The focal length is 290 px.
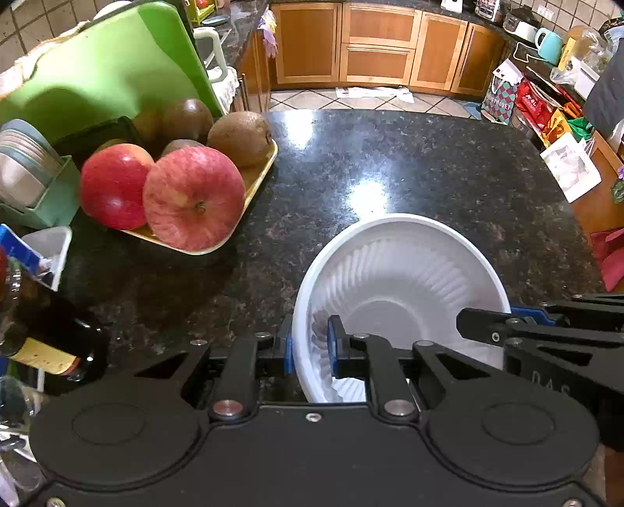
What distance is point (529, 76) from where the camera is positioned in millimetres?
1195

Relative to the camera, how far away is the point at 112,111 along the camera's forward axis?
1.038ft

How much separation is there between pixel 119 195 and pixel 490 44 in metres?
2.643

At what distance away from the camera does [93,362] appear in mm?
176

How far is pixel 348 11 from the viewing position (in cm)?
150.1

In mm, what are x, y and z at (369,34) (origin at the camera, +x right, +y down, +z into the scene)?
(407, -1632, 1671)

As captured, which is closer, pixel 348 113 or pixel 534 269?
pixel 534 269

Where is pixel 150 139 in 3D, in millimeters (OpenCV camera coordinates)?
(-187, -132, 276)

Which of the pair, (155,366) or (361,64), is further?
(361,64)

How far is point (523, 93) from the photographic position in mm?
1288

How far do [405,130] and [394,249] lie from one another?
0.715 ft

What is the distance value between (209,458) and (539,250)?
12.71 inches

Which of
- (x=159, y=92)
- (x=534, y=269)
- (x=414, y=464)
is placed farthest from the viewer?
(x=159, y=92)

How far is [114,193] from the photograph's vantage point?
7.61 inches

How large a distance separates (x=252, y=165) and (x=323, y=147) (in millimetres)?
82

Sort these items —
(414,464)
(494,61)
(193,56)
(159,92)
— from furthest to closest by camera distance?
(494,61)
(159,92)
(193,56)
(414,464)

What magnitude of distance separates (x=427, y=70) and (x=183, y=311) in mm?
2528

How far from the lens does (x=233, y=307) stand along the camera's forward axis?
0.704 feet

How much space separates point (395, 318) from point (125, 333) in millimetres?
213

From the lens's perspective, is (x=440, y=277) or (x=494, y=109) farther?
(x=494, y=109)

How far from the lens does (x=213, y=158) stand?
19.5 cm

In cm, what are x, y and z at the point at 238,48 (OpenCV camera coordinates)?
(-27.6, -74.4, 83.1)

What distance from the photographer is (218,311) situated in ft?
0.698
